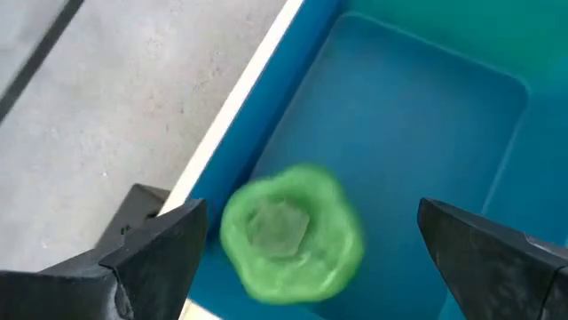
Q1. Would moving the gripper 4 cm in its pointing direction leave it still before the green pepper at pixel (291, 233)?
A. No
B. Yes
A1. A. No

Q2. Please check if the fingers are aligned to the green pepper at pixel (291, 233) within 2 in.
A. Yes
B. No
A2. A. Yes

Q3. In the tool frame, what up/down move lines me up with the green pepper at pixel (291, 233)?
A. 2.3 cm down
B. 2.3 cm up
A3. A. 2.3 cm down

